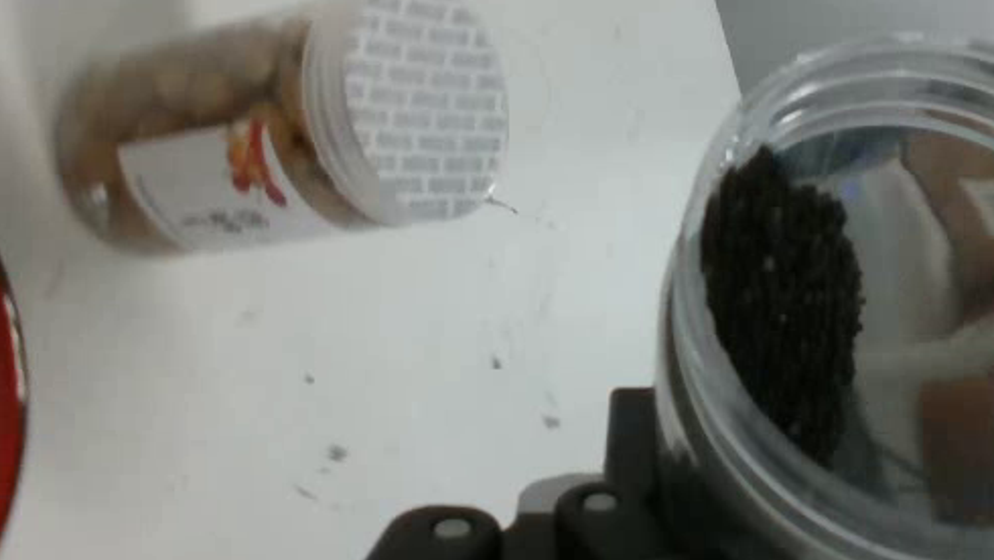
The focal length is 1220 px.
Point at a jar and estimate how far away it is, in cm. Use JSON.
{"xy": [351, 110], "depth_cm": 30.1}
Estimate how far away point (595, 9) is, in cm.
61.9
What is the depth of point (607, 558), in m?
0.13
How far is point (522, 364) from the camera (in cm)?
54.4
